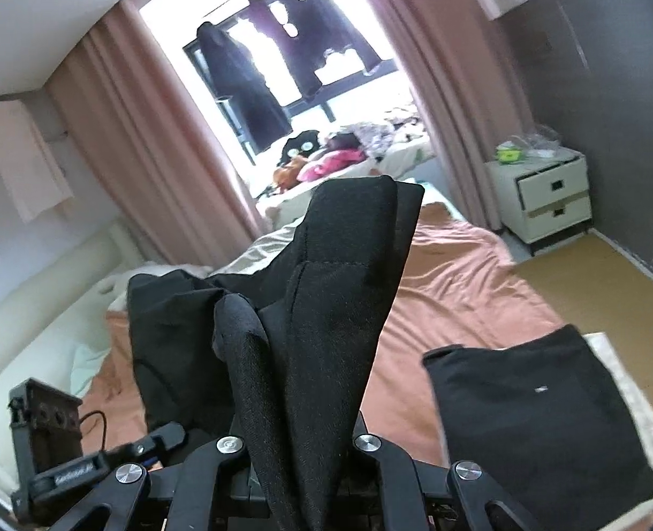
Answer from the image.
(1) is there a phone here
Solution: No.
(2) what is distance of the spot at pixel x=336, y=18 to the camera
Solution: 1.68 meters.
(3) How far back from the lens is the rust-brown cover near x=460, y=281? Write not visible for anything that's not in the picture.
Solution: 0.81 meters.
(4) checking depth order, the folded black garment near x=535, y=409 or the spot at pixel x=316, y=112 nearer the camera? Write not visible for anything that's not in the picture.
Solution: The folded black garment near x=535, y=409.
